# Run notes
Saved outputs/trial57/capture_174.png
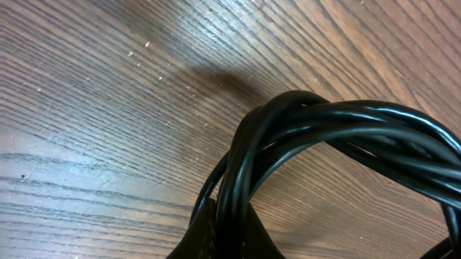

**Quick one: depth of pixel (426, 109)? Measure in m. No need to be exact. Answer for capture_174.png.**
0.21

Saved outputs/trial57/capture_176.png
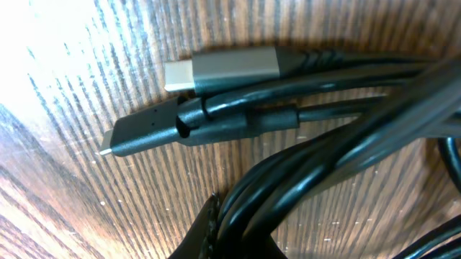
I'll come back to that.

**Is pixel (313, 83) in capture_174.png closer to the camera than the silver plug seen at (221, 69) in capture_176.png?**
no

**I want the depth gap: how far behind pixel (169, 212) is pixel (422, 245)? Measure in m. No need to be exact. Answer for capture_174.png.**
0.13

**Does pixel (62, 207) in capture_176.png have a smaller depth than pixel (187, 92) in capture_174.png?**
yes

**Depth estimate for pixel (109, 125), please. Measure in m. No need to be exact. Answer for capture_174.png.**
0.14

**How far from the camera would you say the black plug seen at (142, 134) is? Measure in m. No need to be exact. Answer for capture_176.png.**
0.07

